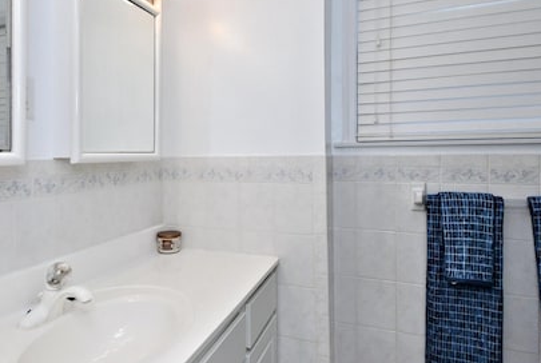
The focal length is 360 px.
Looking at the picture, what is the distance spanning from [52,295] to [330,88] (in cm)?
130

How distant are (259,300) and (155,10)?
123cm

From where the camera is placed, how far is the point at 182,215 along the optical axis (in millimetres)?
1673

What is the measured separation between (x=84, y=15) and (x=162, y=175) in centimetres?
78

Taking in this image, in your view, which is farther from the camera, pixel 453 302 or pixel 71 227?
pixel 453 302

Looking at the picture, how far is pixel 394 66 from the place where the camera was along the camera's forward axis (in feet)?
5.30

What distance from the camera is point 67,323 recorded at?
3.16ft

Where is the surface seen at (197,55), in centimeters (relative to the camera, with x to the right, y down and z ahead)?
(-34, -58, 160)

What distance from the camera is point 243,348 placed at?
120cm

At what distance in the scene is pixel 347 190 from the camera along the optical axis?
1.69 m

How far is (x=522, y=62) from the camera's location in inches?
58.0

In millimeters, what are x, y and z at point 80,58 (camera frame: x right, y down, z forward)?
(-610, -397, 1084)

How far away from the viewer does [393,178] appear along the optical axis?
1622mm

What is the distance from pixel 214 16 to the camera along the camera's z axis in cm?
156

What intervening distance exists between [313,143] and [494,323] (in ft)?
3.11

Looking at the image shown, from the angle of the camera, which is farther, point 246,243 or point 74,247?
point 246,243

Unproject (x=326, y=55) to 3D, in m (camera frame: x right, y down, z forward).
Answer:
(0.22, -0.52, 1.48)

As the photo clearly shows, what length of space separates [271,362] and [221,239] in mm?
517

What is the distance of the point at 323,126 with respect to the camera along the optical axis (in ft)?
4.85

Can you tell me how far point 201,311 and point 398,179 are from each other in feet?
3.32

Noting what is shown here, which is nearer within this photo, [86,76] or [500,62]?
[86,76]
